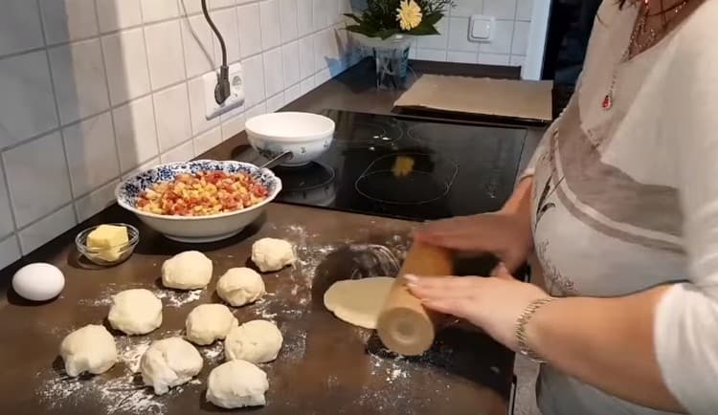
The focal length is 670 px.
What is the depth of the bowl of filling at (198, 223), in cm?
100.9
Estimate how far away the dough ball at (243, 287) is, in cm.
85.4
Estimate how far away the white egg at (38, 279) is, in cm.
84.4
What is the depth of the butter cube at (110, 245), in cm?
92.7
